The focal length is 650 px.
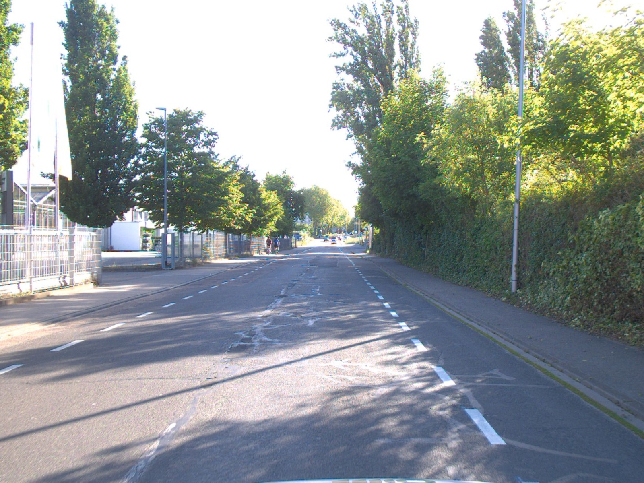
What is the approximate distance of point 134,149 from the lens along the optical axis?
1250 inches

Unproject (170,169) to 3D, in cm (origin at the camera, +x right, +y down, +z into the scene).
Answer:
(-782, -356, 3405)

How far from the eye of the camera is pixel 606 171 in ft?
36.5

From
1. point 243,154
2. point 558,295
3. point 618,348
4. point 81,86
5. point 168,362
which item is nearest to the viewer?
point 168,362

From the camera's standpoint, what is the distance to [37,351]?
9.06m

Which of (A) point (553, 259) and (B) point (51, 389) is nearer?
(B) point (51, 389)

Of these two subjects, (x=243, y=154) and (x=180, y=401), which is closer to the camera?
(x=180, y=401)

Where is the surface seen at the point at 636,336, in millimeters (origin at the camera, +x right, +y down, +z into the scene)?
(4484, 1293, 9101)

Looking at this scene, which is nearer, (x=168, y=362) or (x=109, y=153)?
(x=168, y=362)

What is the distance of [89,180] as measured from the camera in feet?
100

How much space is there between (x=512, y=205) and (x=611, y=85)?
25.5 ft

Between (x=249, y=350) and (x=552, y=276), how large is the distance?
7.39 metres

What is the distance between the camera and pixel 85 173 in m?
30.5

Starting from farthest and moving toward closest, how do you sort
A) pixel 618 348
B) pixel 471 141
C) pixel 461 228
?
pixel 461 228, pixel 471 141, pixel 618 348

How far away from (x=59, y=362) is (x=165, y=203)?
27050mm

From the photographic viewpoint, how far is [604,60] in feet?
28.4

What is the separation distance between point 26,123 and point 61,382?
55.2ft

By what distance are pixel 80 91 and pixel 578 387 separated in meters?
28.7

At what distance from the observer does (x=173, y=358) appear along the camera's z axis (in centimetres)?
832

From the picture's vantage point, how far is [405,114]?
2863 centimetres

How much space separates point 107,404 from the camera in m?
6.12

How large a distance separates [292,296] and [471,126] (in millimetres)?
8477

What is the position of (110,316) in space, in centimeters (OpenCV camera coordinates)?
(-429, 145, 1337)
